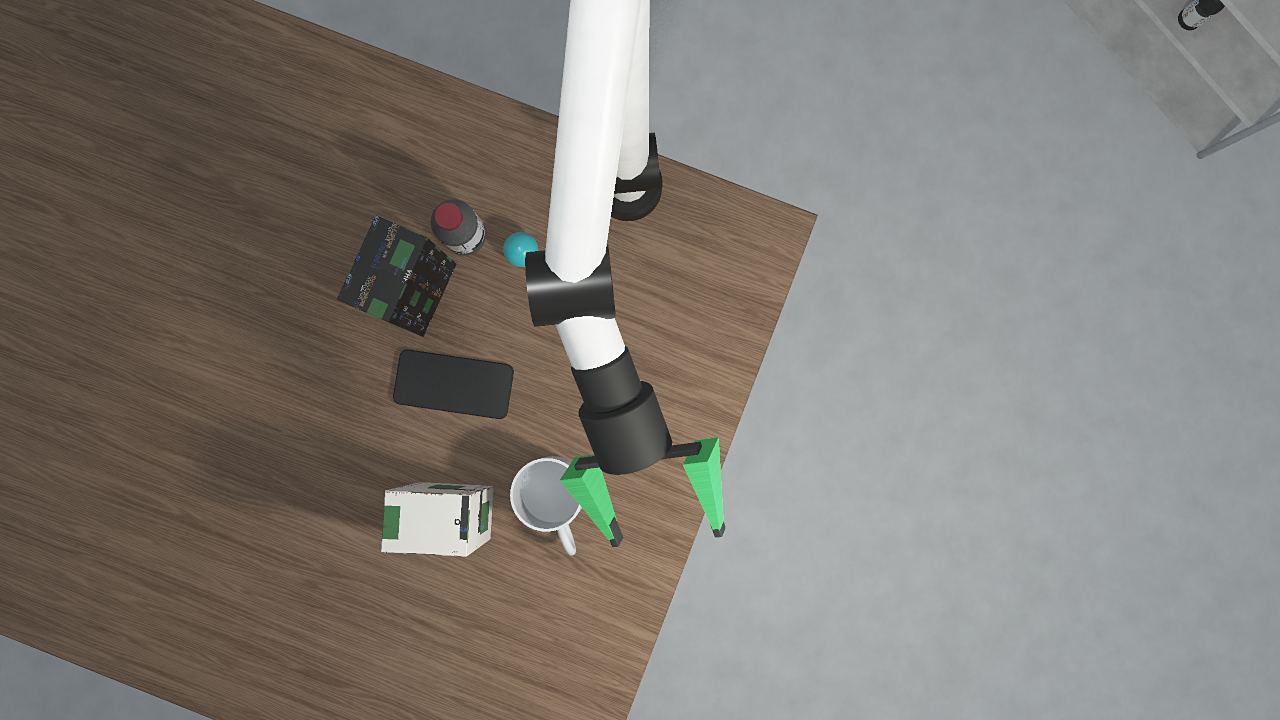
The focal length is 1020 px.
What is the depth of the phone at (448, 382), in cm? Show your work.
Physical size ≈ 14.4 cm
Edges: (396, 375), (510, 392)
Apparent size = sqrt((510 - 396)^2 + (392 - 375)^2) = 115 px
Distance = focal length * physical size / apparent size = 1020 * 14.4 / 115 = 127.7 cm
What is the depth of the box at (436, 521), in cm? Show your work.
Physical size ≈ 7.8 cm
Edges: (435, 554), (439, 483)
Apparent size = sqrt((439 - 435)^2 + (554 - 483)^2) = 71 px
Distance = focal length * physical size / apparent size = 1020 * 7.8 / 71 = 112.1 cm
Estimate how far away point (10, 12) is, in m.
1.30
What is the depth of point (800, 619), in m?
2.00
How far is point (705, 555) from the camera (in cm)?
201.4
